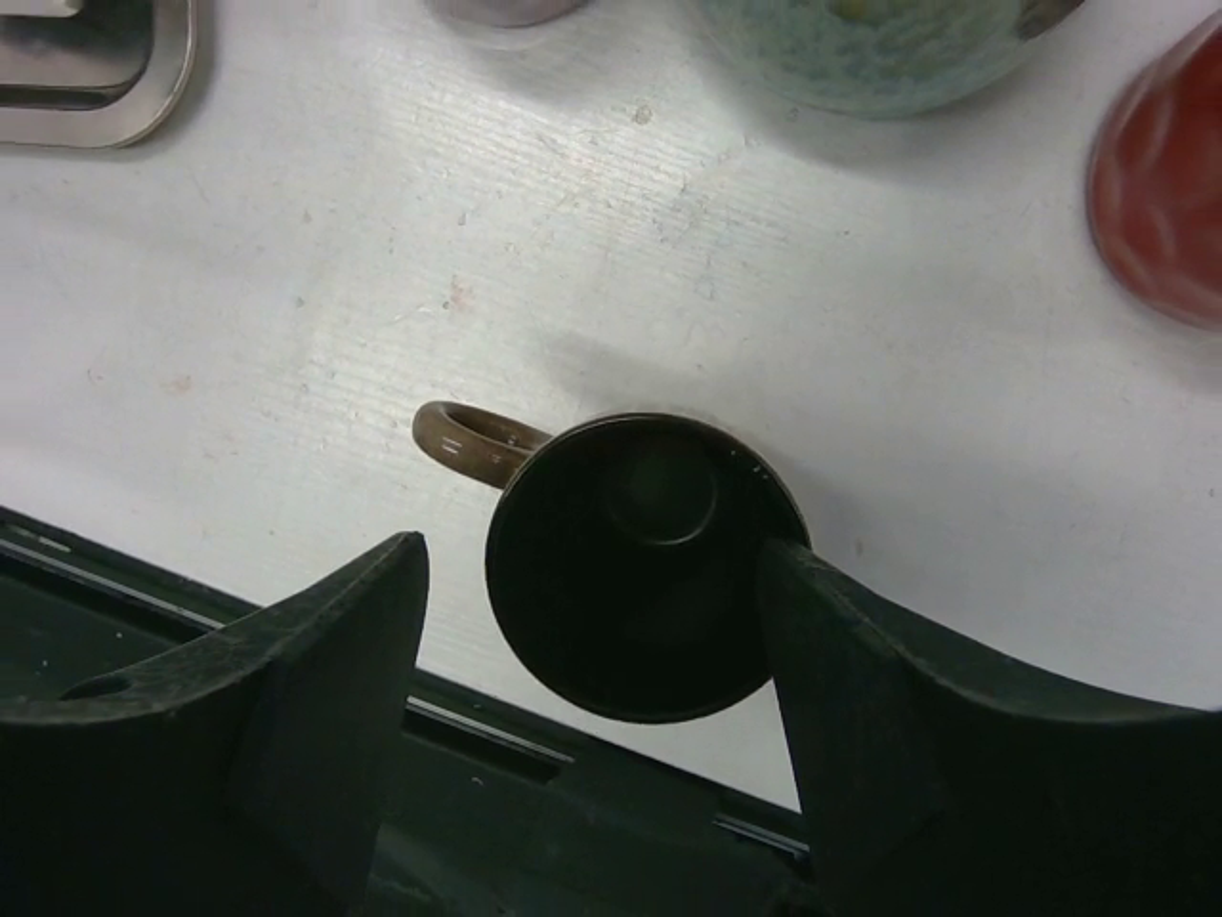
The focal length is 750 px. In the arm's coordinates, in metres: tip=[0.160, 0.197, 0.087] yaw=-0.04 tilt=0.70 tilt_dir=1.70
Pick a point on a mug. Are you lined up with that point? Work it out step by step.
Mug: pixel (634, 520)
Where the gripper would land if it went straight down: (631, 473)
Offset right in the picture ≈ 0.002 m
Offset up in the picture ≈ -0.015 m
Picture right, in the arm's axes = (cos(yaw), sin(yaw)) = (cos(-0.04), sin(-0.04)) = (0.999, -0.040)
Picture up, in the arm's axes = (-sin(yaw), cos(yaw)) = (0.040, 0.999)
Move = offset right · picture right + offset up · picture up = 0.002 · (0.999, -0.040) + (-0.015) · (0.040, 0.999) = (0.001, -0.015) m
Target = tip + move = (0.160, 0.197) + (0.001, -0.015) = (0.161, 0.182) m
Distance to move = √(0.001² + (-0.015)²) = 0.015 m
Lined up (within 0.02 m)? 0.015 < 0.02, so yes
